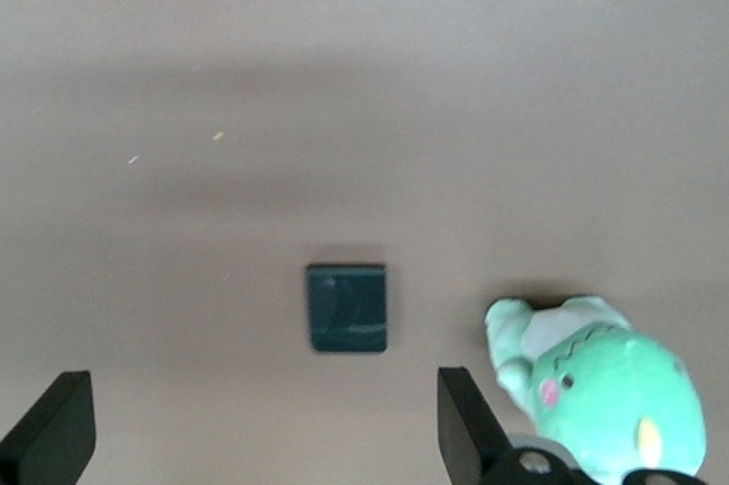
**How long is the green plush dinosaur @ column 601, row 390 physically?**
7.4 inches

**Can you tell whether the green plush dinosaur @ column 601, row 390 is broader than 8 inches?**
No

